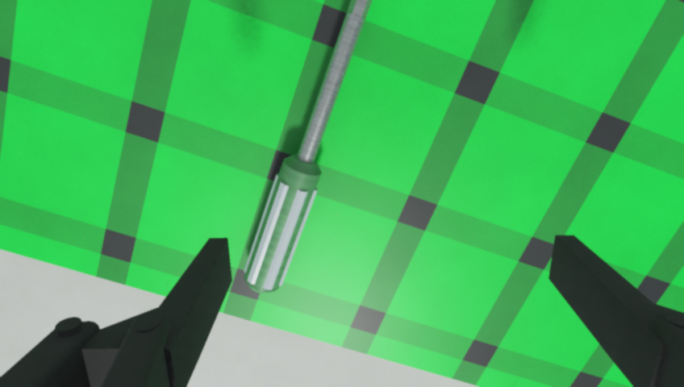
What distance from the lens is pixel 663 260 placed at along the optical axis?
21.9 cm

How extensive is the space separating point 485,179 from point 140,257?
0.154m

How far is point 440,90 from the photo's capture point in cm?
18.9

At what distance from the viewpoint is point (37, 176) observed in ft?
0.659

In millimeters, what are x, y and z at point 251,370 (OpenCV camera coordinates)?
(-45, 88, 240)

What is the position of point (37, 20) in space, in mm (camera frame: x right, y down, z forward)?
(-112, -64, 178)

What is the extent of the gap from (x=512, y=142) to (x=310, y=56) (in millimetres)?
89

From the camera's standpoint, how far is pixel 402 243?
0.214 metres

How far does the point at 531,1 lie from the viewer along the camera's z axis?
0.178 meters

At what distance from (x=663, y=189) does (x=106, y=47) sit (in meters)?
0.233

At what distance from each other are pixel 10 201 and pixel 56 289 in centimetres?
4.5

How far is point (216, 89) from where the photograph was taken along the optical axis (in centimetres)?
18.8

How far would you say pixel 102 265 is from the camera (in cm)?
21.7

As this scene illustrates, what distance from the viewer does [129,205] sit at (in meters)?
0.206

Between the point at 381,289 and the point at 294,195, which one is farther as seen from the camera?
the point at 381,289

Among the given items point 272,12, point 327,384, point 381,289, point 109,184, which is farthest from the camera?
point 327,384

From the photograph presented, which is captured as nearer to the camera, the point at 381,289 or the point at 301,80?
the point at 301,80
